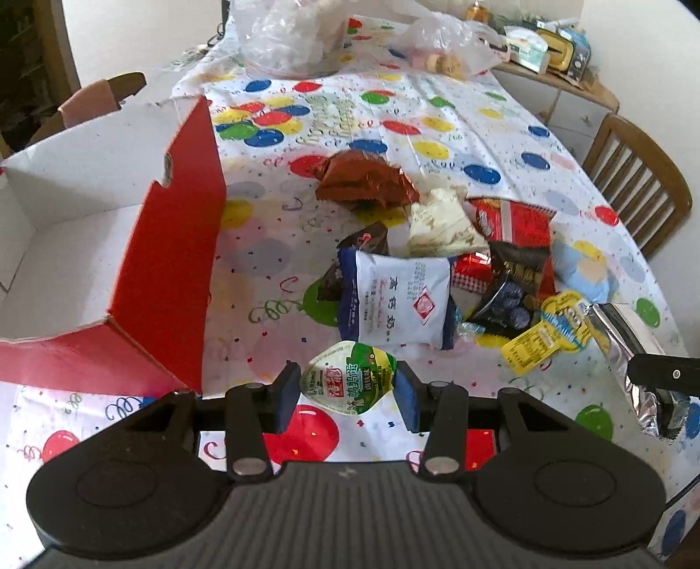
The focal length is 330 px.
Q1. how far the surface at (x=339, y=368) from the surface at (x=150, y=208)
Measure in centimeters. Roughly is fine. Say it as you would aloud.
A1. Twelve centimetres

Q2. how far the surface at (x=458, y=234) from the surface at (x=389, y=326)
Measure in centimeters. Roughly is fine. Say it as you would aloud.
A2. Nine centimetres

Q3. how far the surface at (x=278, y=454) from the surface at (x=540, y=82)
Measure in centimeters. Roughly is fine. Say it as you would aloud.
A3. One hundred three centimetres

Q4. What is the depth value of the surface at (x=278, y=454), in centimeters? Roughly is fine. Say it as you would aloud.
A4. Eighteen centimetres

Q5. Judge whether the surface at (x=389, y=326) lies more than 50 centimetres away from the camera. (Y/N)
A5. N

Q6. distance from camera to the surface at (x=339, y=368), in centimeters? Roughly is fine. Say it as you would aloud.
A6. Fourteen centimetres

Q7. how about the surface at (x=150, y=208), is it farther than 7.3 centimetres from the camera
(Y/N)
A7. Y

